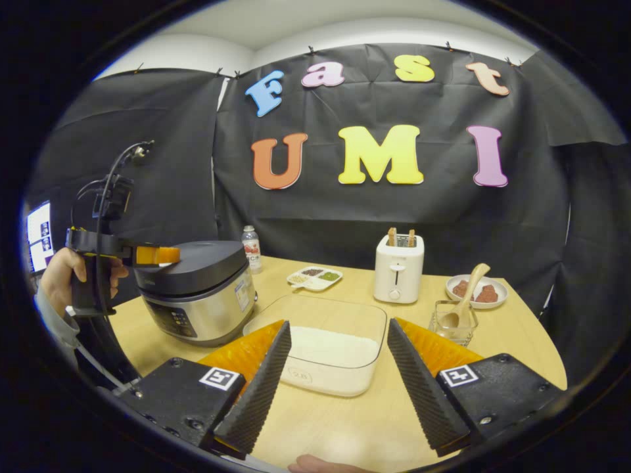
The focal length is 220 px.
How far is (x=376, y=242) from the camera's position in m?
0.835

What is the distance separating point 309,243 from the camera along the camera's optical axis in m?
0.945

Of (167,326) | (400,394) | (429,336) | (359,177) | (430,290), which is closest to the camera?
(429,336)

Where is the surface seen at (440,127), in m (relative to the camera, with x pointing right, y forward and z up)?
(0.496, 0.642, 0.516)

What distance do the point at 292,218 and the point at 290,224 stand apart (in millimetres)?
32

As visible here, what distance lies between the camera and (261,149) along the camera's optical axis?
0.956 metres

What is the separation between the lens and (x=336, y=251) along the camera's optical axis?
90.6 cm

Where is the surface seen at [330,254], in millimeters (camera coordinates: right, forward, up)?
(67, 919, -90)

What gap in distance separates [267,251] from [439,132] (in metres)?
1.006

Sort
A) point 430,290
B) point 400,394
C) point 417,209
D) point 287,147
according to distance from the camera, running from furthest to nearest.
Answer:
point 287,147 → point 417,209 → point 430,290 → point 400,394

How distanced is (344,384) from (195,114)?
1.402 meters

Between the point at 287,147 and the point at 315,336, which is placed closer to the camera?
the point at 315,336

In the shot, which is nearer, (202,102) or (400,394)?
(400,394)

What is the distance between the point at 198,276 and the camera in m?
0.294

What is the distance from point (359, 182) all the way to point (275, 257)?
55.7 cm

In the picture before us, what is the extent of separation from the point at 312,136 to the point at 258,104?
1.453 ft

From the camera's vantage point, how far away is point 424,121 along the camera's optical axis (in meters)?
0.667

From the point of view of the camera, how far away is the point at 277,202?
0.968 metres

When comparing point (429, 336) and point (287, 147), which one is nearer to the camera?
point (429, 336)

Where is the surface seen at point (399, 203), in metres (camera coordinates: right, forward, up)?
(0.328, 0.773, 0.146)

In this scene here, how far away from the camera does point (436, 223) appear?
0.725m

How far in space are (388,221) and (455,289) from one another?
15.96 inches

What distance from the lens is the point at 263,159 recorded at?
0.960 m
